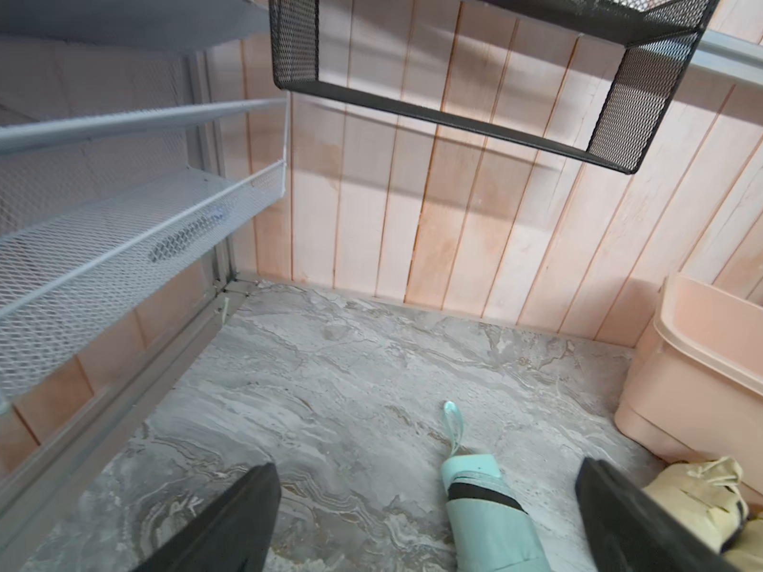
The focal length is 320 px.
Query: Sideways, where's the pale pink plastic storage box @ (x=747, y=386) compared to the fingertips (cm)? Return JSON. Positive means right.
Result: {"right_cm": 27.1}
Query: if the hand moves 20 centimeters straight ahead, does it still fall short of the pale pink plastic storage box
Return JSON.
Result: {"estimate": false}
